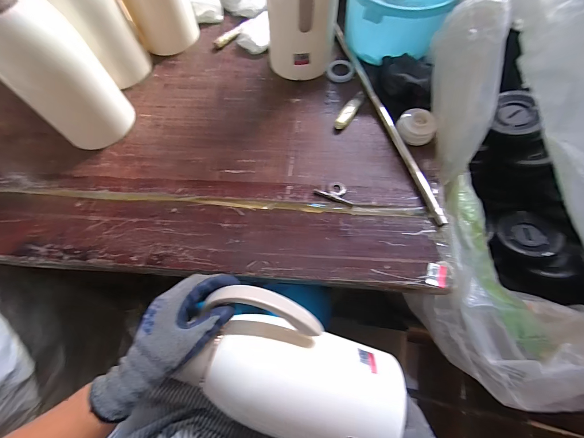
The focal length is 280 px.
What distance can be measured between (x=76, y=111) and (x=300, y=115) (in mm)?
395

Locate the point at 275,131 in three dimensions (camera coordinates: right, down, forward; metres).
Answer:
(-0.033, -0.170, 0.555)

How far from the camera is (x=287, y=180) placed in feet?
1.69

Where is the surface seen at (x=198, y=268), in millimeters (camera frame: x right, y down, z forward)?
(-150, 80, 455)

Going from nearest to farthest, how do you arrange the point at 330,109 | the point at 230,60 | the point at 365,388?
the point at 365,388 → the point at 330,109 → the point at 230,60

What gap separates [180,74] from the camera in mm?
625

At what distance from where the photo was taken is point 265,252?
463 millimetres

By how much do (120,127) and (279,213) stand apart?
1.171 ft

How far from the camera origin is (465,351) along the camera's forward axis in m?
0.45

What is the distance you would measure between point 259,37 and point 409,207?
1.638 feet

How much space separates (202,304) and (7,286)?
1.579 feet

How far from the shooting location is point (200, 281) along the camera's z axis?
1.099ft

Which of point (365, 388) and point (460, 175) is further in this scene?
point (460, 175)

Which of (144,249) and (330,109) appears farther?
(330,109)

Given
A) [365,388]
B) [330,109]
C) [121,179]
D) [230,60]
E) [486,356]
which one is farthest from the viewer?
[230,60]

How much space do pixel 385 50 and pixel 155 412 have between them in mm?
738

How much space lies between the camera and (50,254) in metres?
0.46

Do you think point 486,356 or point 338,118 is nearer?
point 486,356

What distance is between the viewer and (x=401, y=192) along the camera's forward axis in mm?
500

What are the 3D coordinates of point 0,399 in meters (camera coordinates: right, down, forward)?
(-0.489, 0.303, 0.477)

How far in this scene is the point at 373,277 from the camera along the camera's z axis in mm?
447

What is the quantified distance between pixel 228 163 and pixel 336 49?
36.1cm

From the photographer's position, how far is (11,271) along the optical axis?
550 millimetres
